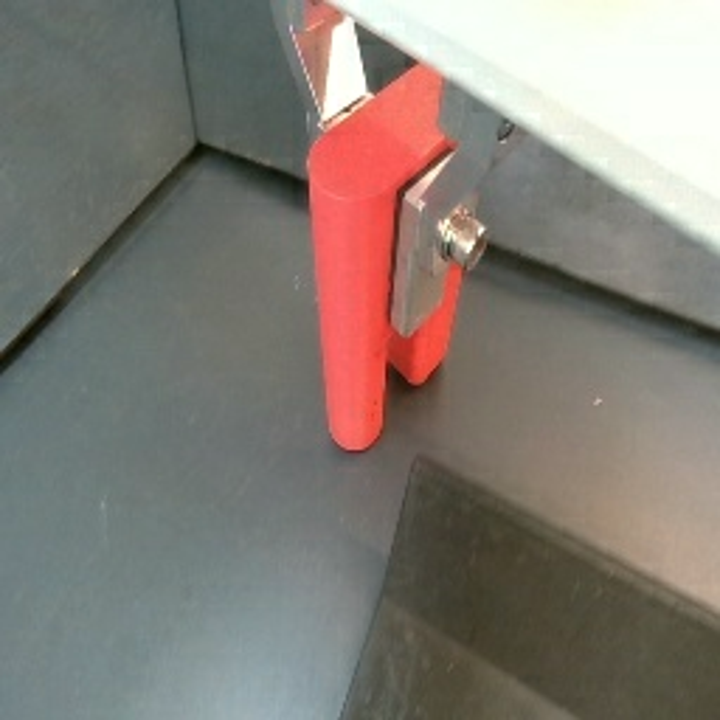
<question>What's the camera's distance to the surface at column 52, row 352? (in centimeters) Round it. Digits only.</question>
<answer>23</answer>
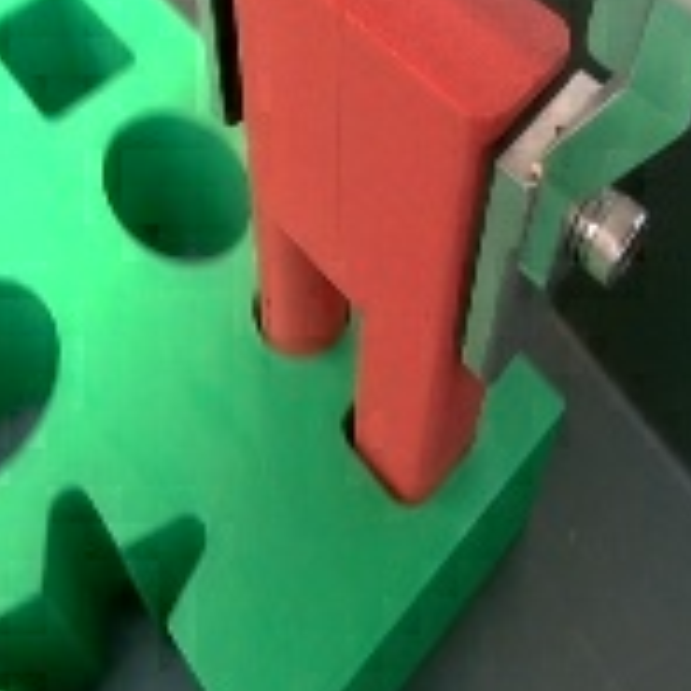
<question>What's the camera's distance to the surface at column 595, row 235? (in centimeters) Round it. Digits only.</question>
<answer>11</answer>
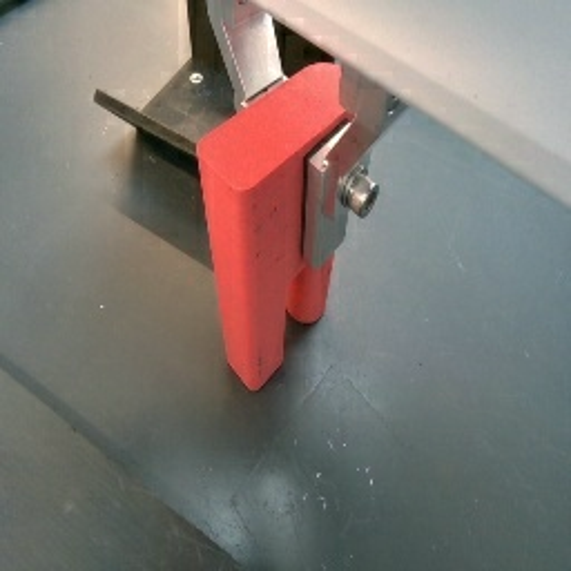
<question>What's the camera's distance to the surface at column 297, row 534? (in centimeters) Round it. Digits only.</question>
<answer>15</answer>
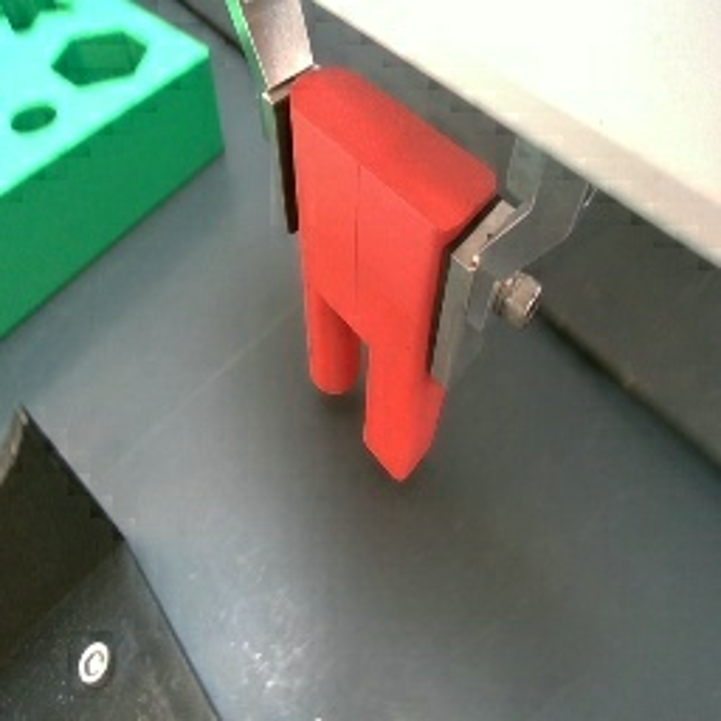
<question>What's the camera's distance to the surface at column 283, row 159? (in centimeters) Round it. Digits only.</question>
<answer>14</answer>
